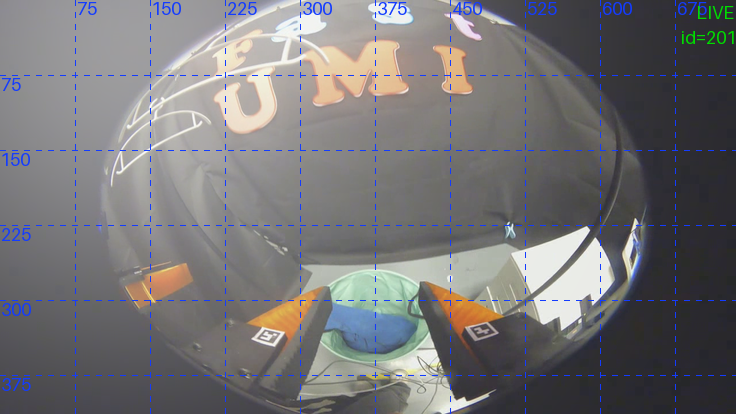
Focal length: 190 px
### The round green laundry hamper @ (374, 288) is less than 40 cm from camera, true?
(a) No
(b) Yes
(a)

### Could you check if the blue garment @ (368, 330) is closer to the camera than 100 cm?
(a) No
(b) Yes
(b)

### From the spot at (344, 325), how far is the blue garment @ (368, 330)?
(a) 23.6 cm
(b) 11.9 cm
(b)

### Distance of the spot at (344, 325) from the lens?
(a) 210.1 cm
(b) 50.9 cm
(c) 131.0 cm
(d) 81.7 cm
(b)

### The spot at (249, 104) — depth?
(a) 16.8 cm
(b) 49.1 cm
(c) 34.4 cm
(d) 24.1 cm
(b)

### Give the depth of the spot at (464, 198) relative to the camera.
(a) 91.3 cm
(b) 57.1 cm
(a)

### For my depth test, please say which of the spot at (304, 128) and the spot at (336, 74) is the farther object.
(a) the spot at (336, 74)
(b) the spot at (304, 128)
(b)

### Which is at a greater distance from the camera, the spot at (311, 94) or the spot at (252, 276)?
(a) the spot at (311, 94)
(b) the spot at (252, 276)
(b)

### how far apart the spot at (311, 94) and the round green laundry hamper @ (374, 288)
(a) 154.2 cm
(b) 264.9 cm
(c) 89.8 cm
(c)

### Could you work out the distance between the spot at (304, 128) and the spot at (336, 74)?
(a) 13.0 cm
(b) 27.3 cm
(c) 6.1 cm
(b)

